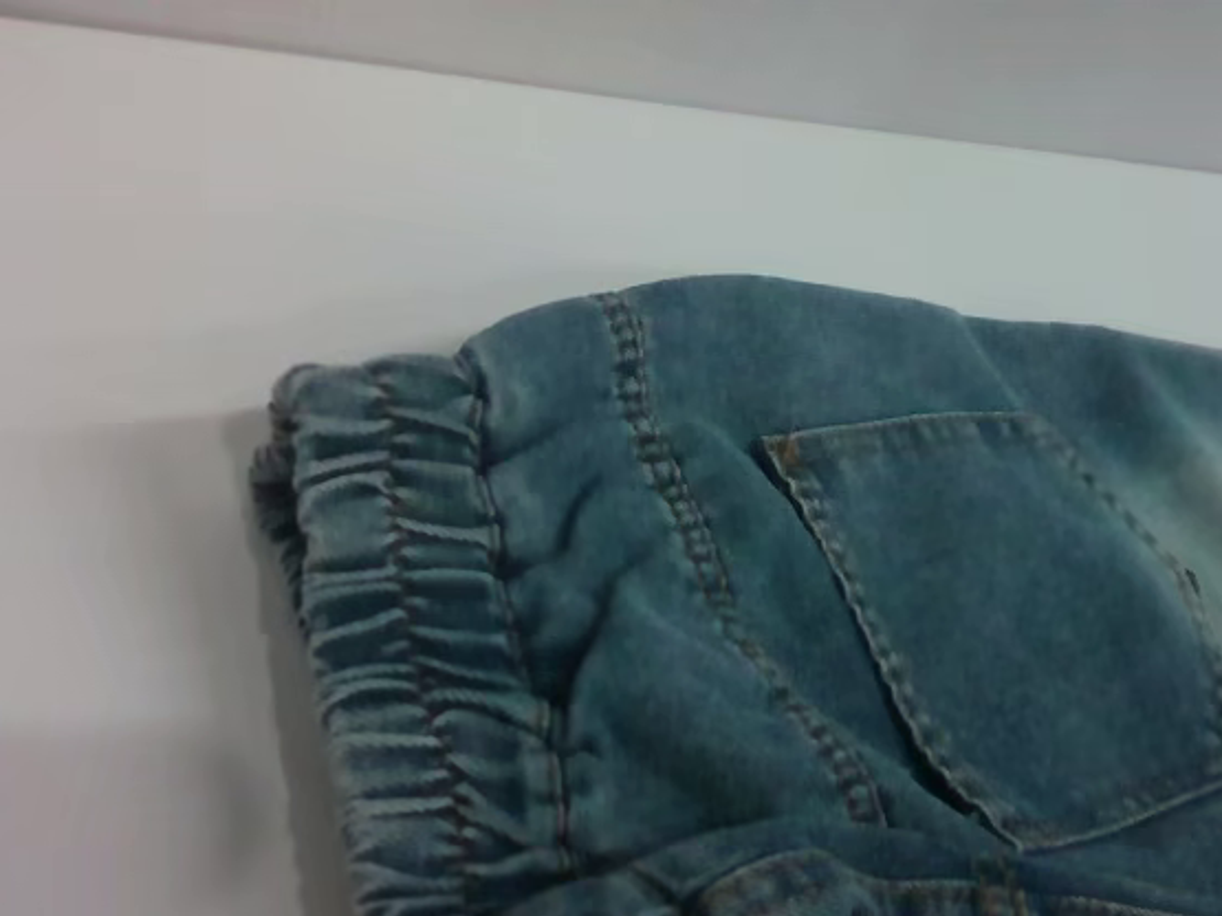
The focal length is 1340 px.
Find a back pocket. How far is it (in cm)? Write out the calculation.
Pixel: (1038, 639)
Endpoints: (930, 416), (1133, 822)
Apparent span = √((1133 - 930)² + (822 - 416)²) = 454 px
Physical span ≈ 12.3 cm
Depth = focal length × physical span / apparent span = 1340 × 12.3 / 454 = 36.3 cm
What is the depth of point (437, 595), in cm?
27.6
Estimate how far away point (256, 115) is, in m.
0.329
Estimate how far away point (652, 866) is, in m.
0.263
